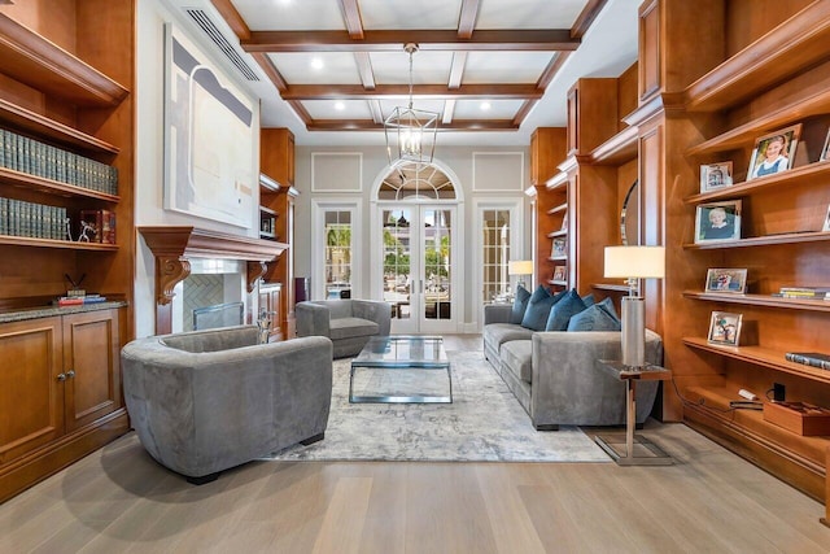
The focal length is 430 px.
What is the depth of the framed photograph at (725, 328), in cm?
294.1
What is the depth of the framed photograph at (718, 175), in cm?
301.2
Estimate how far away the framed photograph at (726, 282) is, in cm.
294.7
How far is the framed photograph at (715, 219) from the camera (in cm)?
298.2
